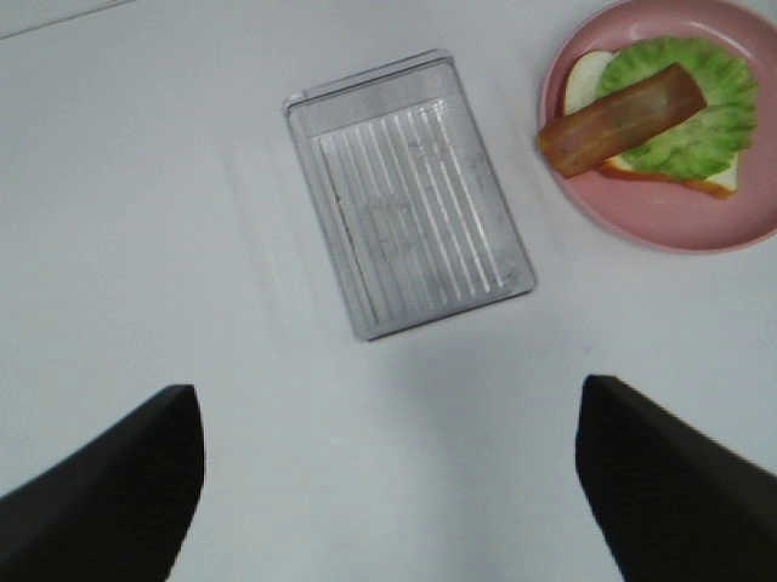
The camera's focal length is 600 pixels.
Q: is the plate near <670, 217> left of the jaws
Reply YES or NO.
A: NO
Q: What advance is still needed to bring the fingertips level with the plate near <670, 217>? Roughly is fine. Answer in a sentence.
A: The plate near <670, 217> lies ahead of the gripper tips, along the gripper axis, by 33 centimeters.
